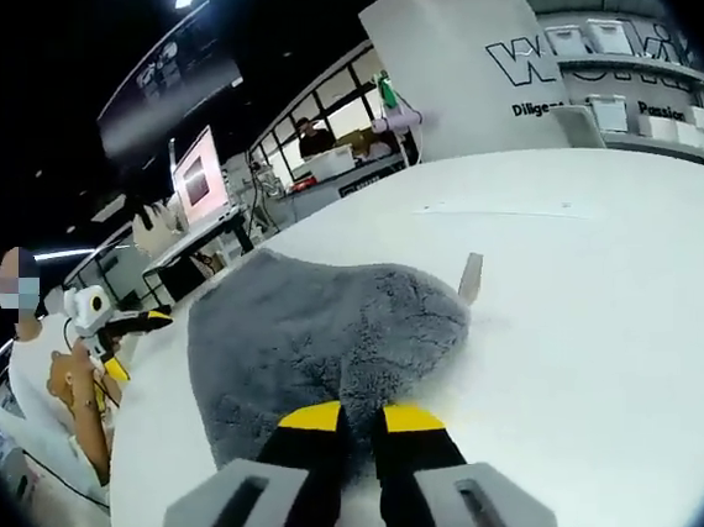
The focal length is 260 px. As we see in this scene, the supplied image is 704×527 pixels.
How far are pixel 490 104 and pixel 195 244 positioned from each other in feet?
8.303

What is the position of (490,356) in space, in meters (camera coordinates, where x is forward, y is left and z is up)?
(0.135, -0.084, -0.056)

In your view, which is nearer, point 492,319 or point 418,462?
point 418,462

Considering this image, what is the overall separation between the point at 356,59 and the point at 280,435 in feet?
13.855

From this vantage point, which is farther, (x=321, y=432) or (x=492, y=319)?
(x=492, y=319)

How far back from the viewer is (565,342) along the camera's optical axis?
0.371 feet

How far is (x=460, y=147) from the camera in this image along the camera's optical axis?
2.242 meters

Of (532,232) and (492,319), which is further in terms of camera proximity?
(532,232)

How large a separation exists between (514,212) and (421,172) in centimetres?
59.2

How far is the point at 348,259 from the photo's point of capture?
1.174 ft

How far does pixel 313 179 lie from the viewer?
239.5 cm

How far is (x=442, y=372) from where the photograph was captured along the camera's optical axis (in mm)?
141

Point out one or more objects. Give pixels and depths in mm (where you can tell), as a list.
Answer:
- small tag [468, 278]: 209 mm
- towel [311, 330]

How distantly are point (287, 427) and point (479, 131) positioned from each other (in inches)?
105.21

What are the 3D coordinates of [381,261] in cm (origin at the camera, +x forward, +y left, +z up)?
(31.6, -3.5, 0.3)

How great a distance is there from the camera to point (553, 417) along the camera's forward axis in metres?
0.081

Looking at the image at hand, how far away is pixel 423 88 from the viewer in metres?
2.111

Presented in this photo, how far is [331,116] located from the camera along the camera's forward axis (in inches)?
156.24
